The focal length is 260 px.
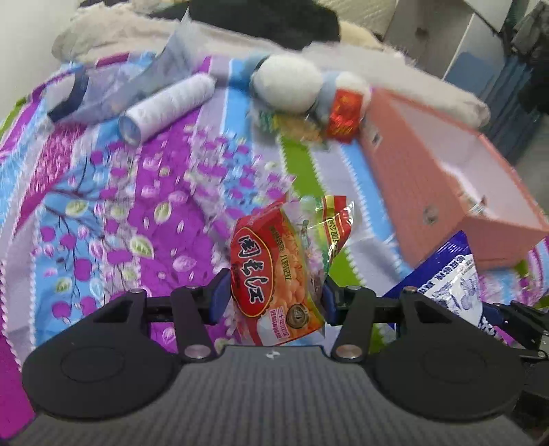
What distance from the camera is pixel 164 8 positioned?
0.56 meters

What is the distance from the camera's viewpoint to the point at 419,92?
0.67 meters

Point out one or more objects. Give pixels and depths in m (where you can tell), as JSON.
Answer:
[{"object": "green packet", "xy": [292, 124], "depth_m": 0.435}, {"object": "clear pouch", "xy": [103, 93]}, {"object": "plush toy", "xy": [288, 82], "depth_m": 0.417}, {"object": "pink box", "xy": [429, 185], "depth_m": 0.271}, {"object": "white bottle", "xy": [165, 106], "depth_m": 0.345}, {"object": "small red packet", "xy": [343, 113], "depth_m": 0.431}]

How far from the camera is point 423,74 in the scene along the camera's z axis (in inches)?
34.78

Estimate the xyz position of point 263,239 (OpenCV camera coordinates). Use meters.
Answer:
(-0.006, 0.013, 0.137)

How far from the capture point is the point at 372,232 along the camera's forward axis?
329 millimetres

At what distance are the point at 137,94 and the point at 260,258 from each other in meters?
0.36

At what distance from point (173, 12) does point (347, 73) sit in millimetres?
564

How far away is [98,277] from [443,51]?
7.964ft

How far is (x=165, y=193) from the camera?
0.28 m

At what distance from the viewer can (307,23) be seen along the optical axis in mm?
733

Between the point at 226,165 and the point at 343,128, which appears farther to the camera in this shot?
the point at 343,128

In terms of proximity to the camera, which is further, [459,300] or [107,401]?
[459,300]

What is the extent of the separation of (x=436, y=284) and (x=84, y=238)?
1.058 ft

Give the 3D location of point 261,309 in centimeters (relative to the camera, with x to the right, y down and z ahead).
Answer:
(-0.7, 4.9, 12.8)

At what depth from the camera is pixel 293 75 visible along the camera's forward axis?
416 mm

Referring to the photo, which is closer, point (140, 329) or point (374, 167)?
point (140, 329)

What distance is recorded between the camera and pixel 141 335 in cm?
6.0
